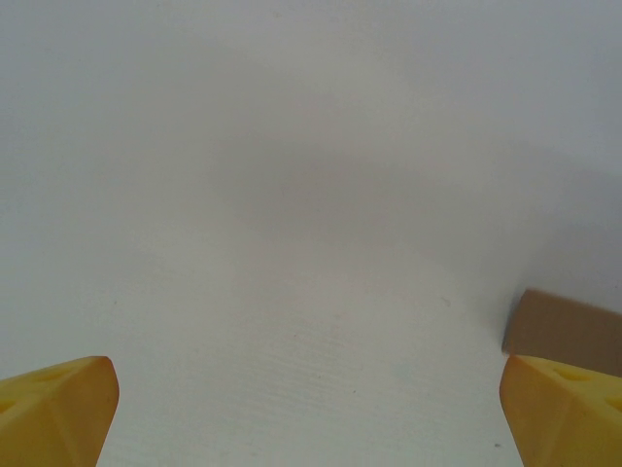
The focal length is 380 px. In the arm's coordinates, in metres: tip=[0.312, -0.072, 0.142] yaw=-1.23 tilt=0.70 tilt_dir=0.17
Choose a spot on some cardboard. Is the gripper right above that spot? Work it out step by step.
Cardboard: pixel (556, 328)
Spot straight below the gripper: (284, 346)
Offset right in the image ≈ 0.165 m
Offset up in the image ≈ 0.010 m
Image right, in the arm's axes = (cos(yaw), sin(yaw)) = (cos(-1.23), sin(-1.23)) = (0.334, -0.942)
Image up, in the arm's axes = (-sin(yaw), cos(yaw)) = (0.942, 0.334)
Move = offset right × image right + offset up × image up = 0.165 × (0.334, -0.942) + 0.010 × (0.942, 0.334) = (0.065, -0.152) m
New position = tip + move = (0.312, -0.072) + (0.065, -0.152) = (0.377, -0.224) m
Distance to move = √(0.065² + (-0.152)²) = 0.165 m
Lined up (within 0.02 m)? 0.165 ≥ 0.02, so no
